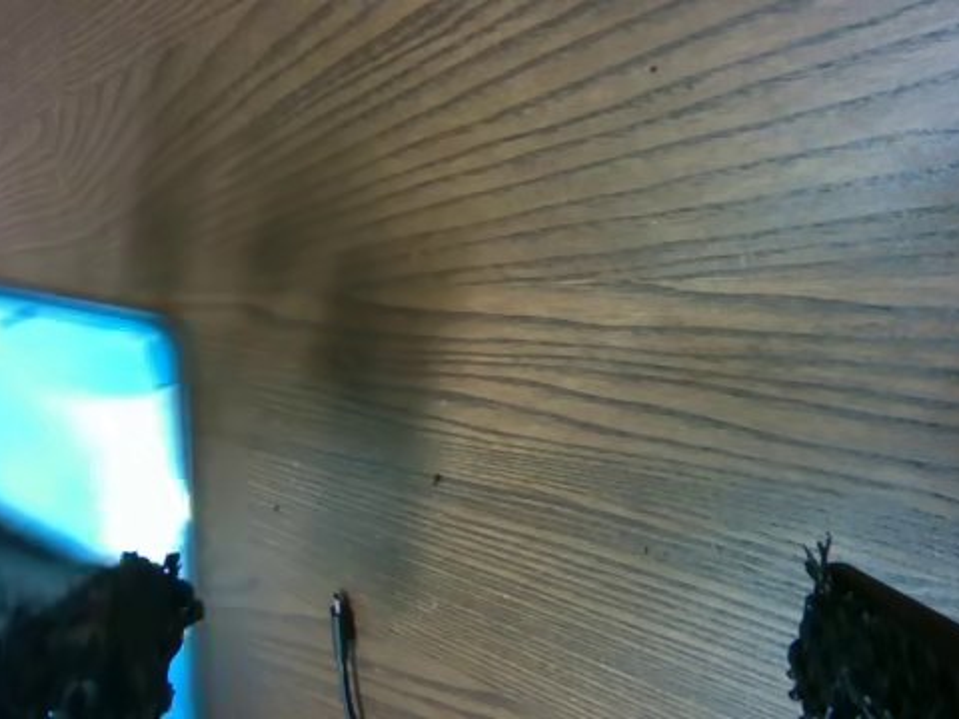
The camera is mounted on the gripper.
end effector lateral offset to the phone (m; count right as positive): -0.11
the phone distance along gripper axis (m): 0.06
